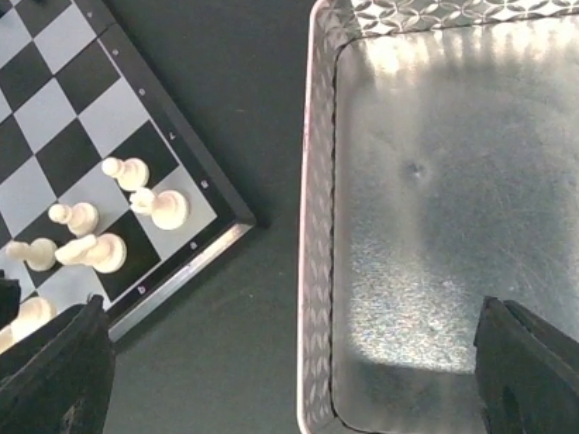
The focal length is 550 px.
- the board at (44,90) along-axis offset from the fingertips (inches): 8.3
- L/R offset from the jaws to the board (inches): left 5.3
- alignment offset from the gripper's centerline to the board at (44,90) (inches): left 5.3 and down 1.4
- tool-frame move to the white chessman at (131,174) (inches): left 2.9, down 2.2 and forward 6.0
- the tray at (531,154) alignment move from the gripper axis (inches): right 3.9 and down 1.2
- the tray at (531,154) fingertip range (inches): 6.5
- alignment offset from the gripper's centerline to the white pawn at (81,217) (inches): left 3.9 and down 3.0
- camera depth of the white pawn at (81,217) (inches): 10.3
